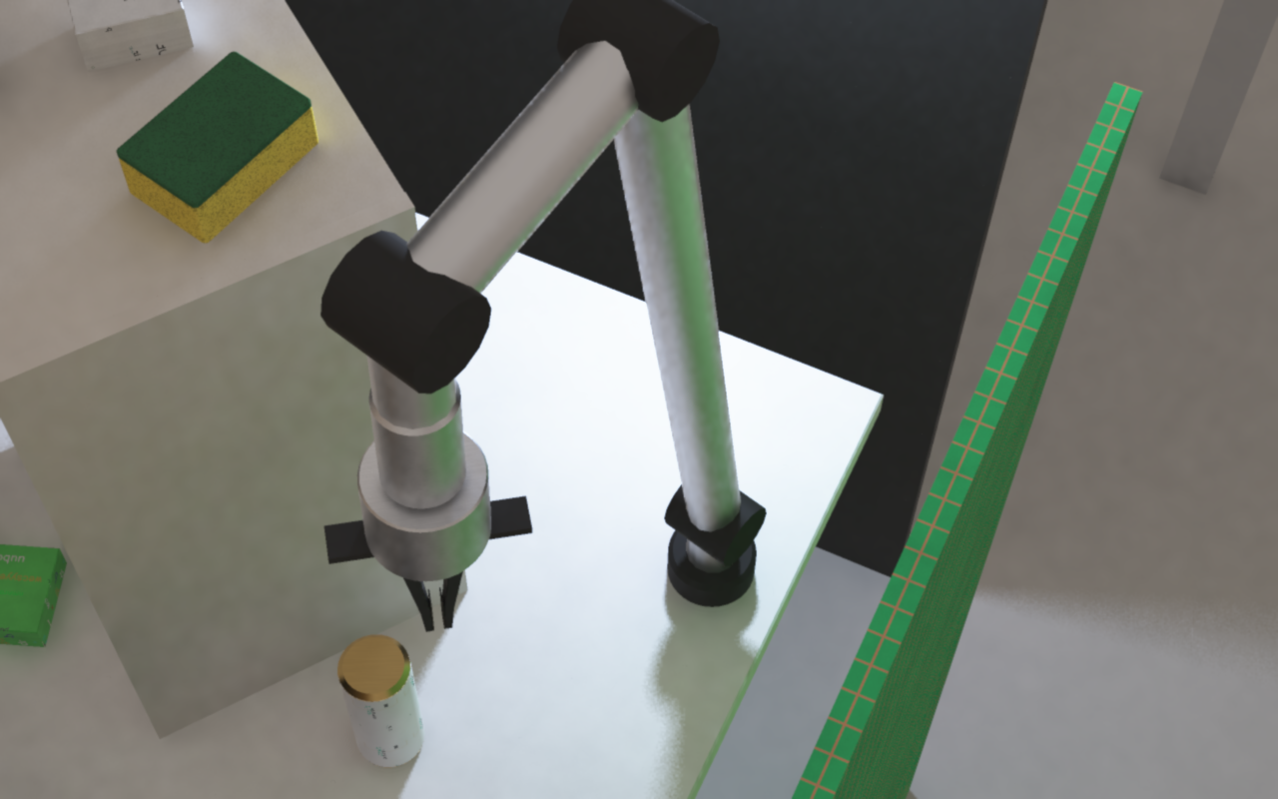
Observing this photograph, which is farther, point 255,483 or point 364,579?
point 364,579

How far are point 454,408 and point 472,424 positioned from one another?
714mm

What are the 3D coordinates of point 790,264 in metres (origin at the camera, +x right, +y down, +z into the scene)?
(0.160, -0.143, 2.115)

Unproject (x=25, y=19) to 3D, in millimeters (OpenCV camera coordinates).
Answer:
(-393, -243, 1281)

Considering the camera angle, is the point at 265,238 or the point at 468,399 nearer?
the point at 265,238

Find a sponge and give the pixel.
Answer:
(219, 146)

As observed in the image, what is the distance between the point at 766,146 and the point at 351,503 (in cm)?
71.4

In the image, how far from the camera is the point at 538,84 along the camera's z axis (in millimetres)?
2061

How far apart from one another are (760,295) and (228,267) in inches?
42.32

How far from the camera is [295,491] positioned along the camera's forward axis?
1.38m

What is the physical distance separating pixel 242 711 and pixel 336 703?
0.07 m

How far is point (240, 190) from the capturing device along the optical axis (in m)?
1.18

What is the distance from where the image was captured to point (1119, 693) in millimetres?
2474

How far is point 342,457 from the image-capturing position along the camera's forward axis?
4.528ft

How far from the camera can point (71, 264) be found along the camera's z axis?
1179 mm

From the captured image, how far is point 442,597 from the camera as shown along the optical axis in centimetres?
119.5

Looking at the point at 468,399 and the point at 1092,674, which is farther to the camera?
the point at 1092,674

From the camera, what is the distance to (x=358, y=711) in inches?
57.58
